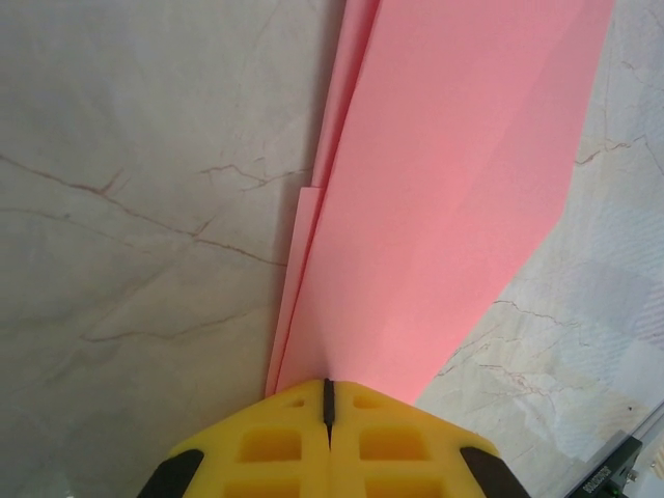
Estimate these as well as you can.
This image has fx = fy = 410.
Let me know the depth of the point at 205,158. roughly 61 mm
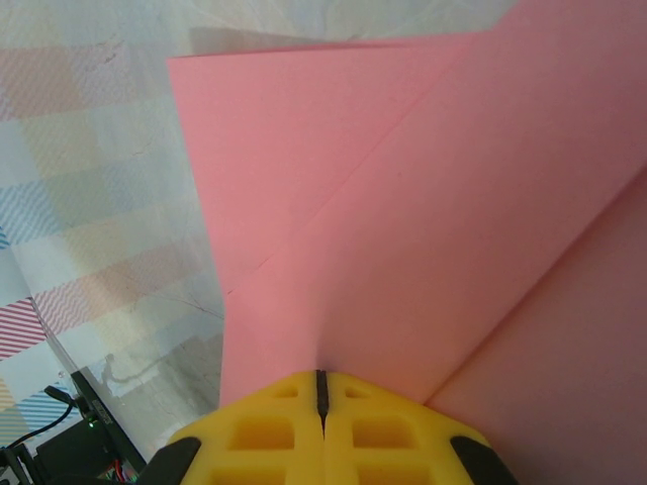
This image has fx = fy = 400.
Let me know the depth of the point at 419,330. roughly 68 mm
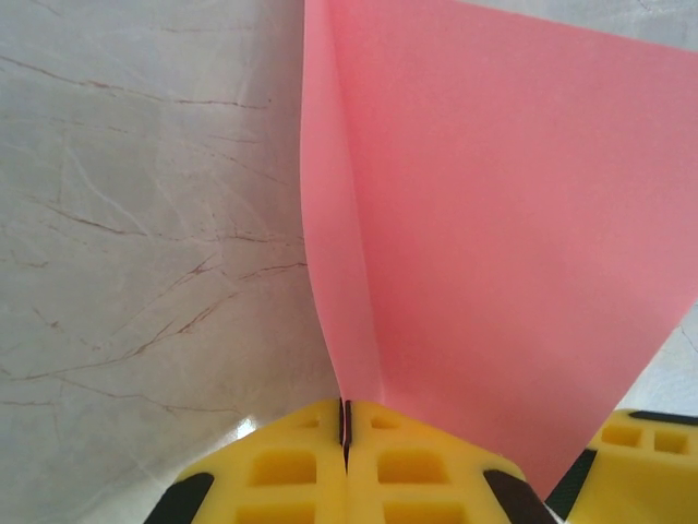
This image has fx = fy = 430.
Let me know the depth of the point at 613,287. roughly 105 mm
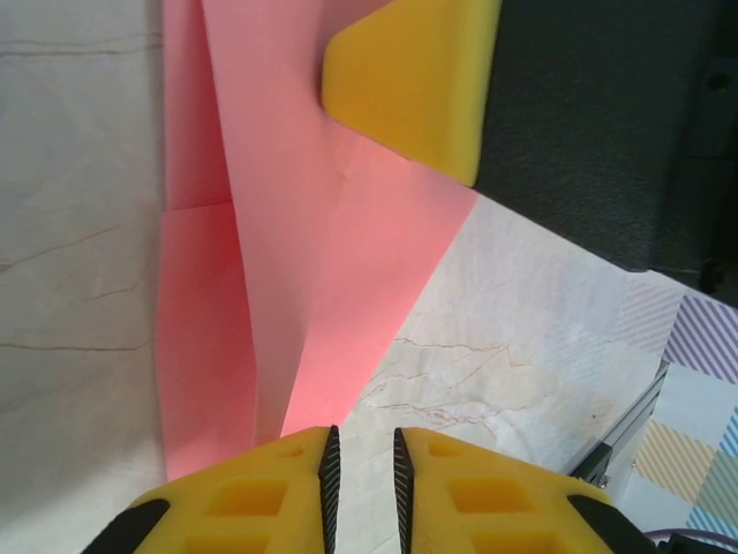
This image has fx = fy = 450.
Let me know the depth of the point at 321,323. roughly 119 mm
